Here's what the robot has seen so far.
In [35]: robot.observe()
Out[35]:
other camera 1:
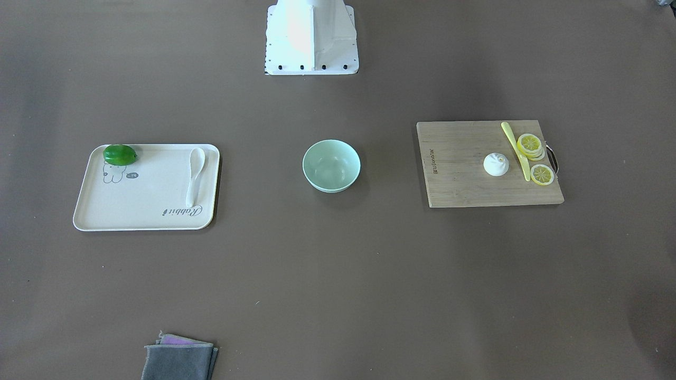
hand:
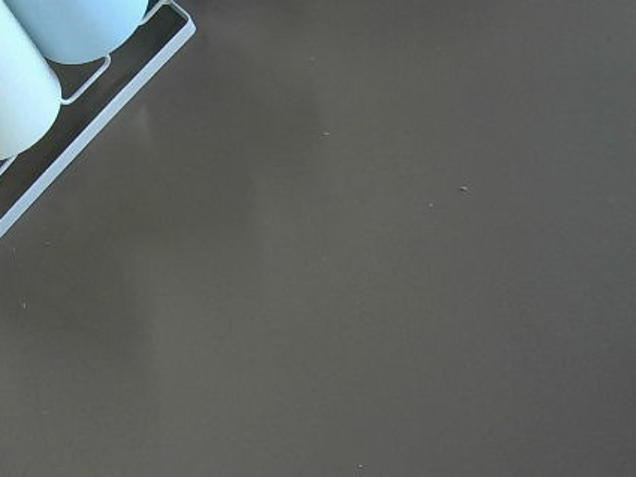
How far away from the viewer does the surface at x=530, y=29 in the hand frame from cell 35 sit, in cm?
40.4 centimetres

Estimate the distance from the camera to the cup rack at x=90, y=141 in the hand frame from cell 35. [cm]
40.6 centimetres

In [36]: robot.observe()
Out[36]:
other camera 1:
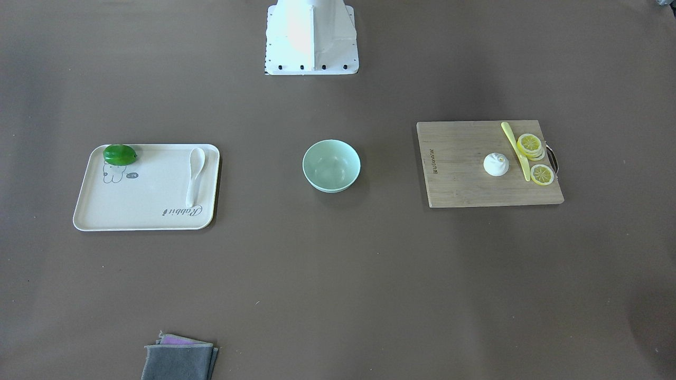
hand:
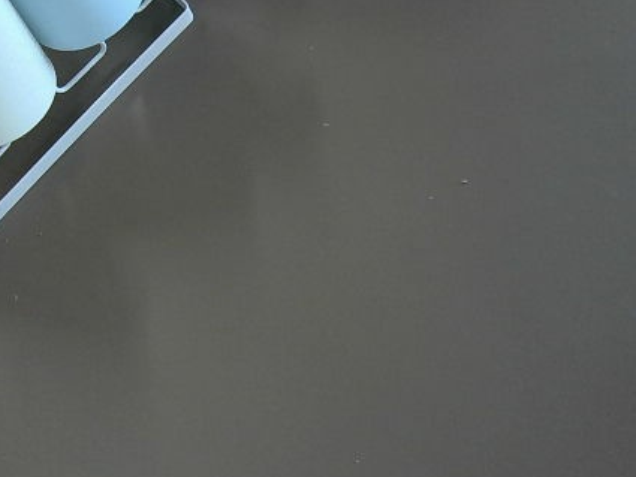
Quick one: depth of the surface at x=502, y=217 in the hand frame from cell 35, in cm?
38.5 centimetres

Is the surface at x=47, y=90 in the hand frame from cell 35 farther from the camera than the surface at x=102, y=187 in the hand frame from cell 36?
Nope

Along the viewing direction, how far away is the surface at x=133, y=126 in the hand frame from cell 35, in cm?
40.7 centimetres

